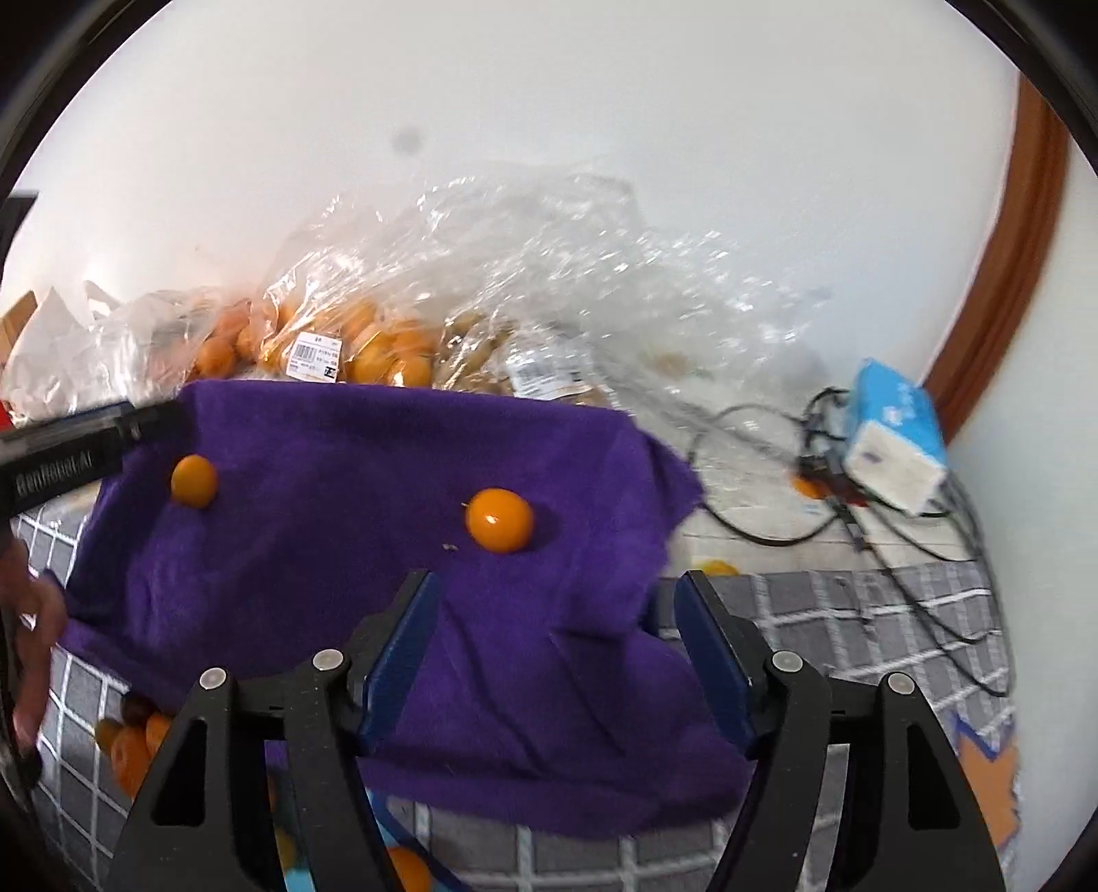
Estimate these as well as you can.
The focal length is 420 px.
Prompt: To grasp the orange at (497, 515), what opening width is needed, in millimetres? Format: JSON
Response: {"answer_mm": 33}

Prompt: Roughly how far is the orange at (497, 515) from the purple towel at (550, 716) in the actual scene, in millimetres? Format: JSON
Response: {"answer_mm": 95}

